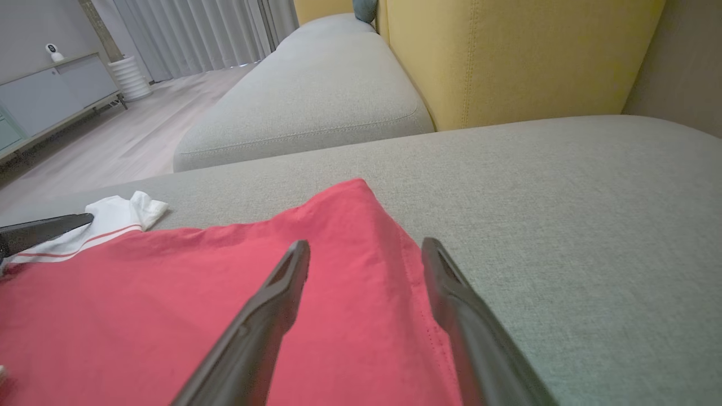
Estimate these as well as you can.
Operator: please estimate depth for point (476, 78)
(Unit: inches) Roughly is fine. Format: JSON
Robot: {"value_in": 17}
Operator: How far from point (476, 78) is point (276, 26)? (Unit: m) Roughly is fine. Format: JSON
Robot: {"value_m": 3.49}
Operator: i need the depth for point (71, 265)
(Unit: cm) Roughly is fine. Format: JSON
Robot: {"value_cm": 25}
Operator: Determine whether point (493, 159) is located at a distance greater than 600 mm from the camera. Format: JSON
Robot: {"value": false}
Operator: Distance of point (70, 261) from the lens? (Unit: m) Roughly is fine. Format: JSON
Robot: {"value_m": 0.25}
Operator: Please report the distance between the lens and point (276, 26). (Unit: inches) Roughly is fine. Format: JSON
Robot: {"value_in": 120}
